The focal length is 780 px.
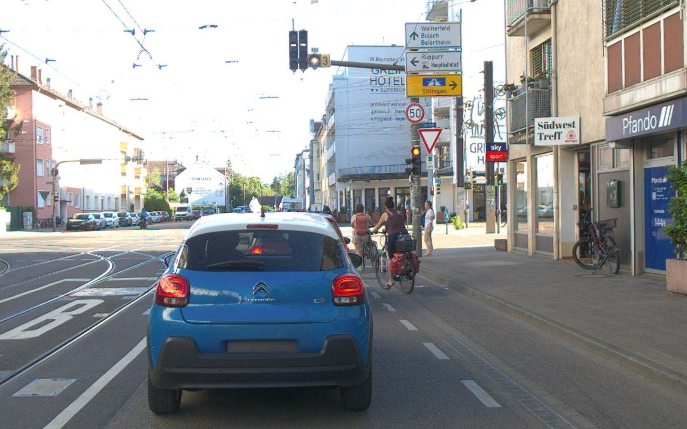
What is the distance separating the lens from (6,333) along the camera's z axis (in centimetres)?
974

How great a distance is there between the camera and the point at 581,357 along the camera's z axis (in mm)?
7996

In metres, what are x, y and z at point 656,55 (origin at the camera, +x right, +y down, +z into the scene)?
(5.17, -2.51, 12.87)

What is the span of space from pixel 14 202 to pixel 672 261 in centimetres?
6603

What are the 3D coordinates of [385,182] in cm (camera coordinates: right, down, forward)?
(385, -278, 7151)

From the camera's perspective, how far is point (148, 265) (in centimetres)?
2122

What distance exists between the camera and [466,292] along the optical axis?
14.4m

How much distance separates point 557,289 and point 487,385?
641 centimetres

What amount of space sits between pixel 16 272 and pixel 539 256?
522 inches

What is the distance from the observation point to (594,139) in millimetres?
16823

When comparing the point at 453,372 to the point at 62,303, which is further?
the point at 62,303

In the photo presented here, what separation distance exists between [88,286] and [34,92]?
192 ft

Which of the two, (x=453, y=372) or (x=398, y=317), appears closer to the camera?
(x=453, y=372)

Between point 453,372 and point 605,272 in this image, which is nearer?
point 453,372

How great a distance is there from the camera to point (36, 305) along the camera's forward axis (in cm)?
1278

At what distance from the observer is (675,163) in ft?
44.7

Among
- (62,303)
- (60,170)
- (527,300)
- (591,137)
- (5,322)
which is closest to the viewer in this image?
(5,322)

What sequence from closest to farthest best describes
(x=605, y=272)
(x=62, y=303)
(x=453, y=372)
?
(x=453, y=372) → (x=62, y=303) → (x=605, y=272)

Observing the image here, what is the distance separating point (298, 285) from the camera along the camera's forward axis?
5590 mm

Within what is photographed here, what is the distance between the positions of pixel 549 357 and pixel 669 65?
6514 millimetres

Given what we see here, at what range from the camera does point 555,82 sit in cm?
1895

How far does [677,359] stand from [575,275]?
781 centimetres

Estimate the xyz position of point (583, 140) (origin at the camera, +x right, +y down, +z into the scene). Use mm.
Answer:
(5358, -1581, 17455)
